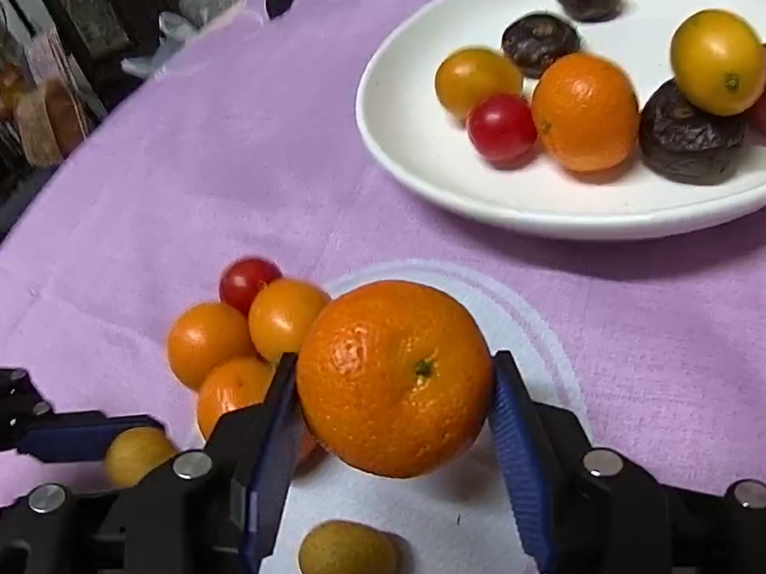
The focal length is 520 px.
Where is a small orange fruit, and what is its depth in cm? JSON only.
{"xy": [396, 363], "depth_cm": 10.1}
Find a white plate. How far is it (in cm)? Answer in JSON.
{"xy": [409, 135], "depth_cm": 25.1}
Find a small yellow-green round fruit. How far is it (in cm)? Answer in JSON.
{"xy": [348, 560], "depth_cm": 12.1}
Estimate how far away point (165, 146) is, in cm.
39.9
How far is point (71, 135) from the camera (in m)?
1.630
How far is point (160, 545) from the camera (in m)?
0.056
